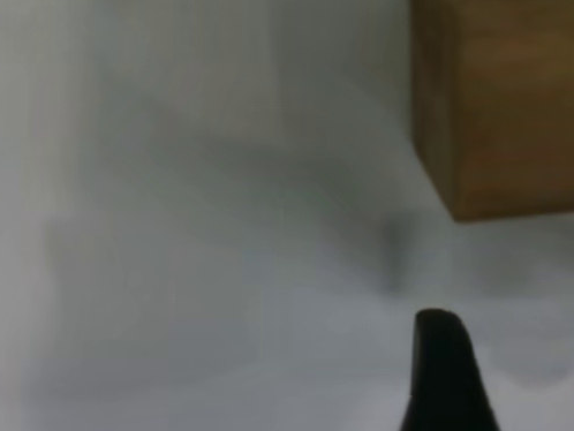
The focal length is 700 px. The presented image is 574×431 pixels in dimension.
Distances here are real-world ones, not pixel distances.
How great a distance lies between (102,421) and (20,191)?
0.179ft

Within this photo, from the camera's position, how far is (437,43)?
10.5 centimetres

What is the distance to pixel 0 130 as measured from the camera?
125mm

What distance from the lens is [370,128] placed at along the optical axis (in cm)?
12.7

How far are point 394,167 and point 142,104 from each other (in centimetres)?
4.7

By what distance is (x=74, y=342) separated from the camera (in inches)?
5.72

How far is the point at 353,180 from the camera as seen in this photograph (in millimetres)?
131

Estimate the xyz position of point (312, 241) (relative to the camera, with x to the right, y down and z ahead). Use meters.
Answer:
(0.005, 0.005, 0.137)

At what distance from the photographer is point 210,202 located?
5.21 inches

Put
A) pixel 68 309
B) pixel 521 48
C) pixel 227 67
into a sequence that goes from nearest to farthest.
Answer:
1. pixel 521 48
2. pixel 227 67
3. pixel 68 309

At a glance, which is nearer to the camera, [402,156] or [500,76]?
[500,76]

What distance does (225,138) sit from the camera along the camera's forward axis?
5.00 inches

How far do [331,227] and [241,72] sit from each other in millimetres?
35

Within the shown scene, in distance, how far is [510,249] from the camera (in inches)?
5.48

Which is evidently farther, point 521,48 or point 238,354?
point 238,354

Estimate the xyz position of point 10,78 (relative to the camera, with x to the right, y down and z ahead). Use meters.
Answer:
(-0.046, -0.023, 0.121)

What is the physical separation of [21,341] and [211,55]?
7.0 cm

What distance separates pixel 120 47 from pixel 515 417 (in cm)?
11.5

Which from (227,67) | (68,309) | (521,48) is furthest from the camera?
(68,309)

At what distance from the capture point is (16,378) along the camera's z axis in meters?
0.149

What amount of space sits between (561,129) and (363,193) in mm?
42

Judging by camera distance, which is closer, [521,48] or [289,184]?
[521,48]

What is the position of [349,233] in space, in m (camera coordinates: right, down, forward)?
(0.012, 0.003, 0.136)
